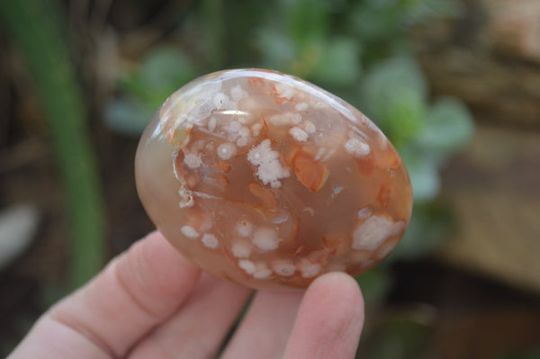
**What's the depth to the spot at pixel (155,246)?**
0.195 m

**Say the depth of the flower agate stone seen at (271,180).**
0.168 m

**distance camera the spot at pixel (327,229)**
0.171 m

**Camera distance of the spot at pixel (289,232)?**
0.170 m

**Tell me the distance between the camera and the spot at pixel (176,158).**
0.171 m

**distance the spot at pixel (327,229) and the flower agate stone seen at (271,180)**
0.017 m

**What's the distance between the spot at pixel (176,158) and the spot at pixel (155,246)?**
0.033 m

